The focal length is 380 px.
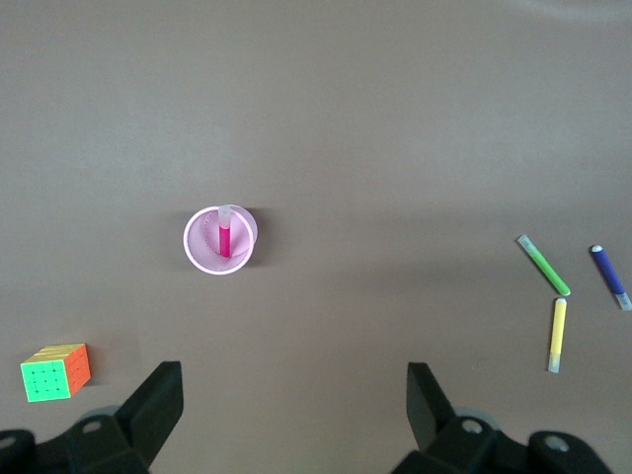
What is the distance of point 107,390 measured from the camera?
2.010 ft

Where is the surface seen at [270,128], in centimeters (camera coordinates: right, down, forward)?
(-7.3, -16.8, 57.1)

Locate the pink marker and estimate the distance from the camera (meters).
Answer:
[225,237], 0.525 meters

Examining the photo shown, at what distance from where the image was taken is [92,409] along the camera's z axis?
615 millimetres

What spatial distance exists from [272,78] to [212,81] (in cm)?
8.6

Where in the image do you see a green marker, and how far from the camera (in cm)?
(543, 266), 62.8 cm

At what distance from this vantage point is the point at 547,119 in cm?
60.1

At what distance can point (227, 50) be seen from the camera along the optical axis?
1.802 ft

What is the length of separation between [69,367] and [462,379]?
24.54 inches

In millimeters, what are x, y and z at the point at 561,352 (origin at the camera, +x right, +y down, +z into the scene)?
(426, 195, 666)

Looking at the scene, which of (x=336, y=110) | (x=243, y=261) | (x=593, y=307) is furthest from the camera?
(x=593, y=307)

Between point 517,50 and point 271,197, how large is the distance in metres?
0.44

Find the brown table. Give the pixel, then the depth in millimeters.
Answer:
(395, 118), 583 millimeters

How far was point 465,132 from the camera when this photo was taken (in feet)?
1.95

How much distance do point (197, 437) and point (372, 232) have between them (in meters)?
0.45

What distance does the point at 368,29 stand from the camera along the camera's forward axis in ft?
1.83

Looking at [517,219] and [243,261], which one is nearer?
[243,261]

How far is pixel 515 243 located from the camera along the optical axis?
2.062ft

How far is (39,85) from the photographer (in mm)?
536

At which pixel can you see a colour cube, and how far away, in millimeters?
(55, 372), 541 millimeters

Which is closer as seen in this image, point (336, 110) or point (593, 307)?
point (336, 110)
